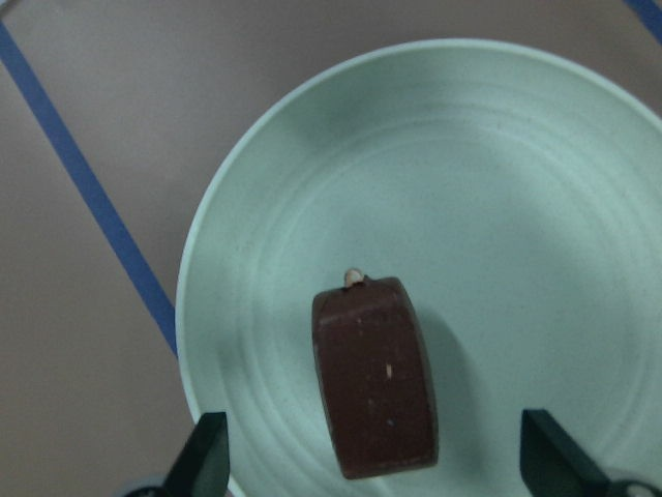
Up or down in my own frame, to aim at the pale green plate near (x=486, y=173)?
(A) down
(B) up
B
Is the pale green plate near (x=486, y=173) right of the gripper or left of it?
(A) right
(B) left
A
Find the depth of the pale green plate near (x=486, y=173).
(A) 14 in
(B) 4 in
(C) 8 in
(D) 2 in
C
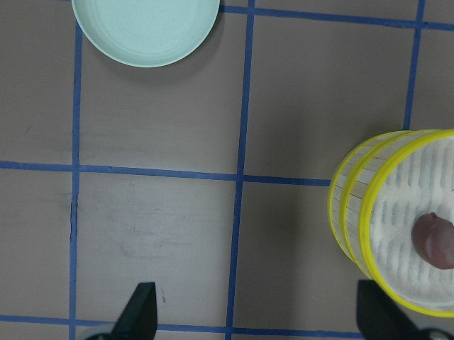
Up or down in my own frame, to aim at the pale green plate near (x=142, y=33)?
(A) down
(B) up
B
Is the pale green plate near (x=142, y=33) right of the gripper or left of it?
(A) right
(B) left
B
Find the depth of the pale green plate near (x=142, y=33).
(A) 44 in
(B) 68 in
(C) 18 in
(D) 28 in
C
